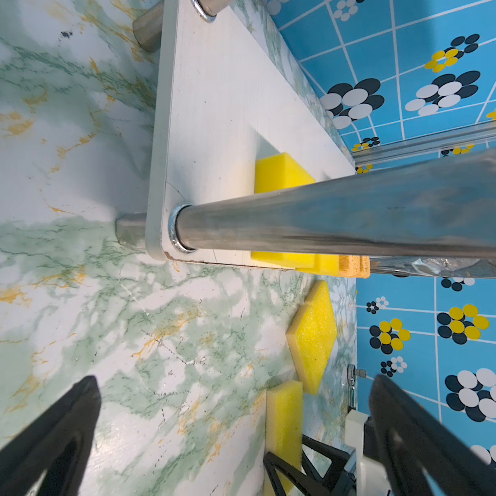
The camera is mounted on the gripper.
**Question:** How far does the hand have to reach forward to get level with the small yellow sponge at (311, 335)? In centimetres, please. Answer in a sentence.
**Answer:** Depth-wise, along the approach, the small yellow sponge at (311, 335) lies in front of the fingers by 27 cm.

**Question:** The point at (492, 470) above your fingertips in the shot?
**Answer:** No.

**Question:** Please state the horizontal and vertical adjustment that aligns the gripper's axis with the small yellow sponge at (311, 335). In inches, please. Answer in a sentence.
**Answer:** To line the gripper up with the small yellow sponge at (311, 335) in its own frame, it should move 5 in to the right and 10 in down.

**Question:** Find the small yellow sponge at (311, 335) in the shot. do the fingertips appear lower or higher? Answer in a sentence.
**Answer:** The fingertips are lower in the shot.

